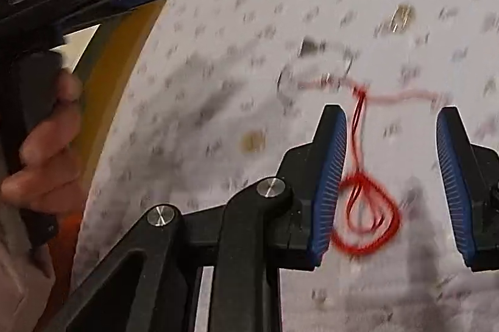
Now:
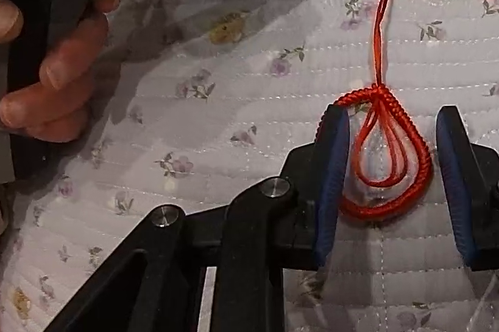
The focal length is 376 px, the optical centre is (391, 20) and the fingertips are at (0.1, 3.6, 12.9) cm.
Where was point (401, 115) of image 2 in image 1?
[377, 185]
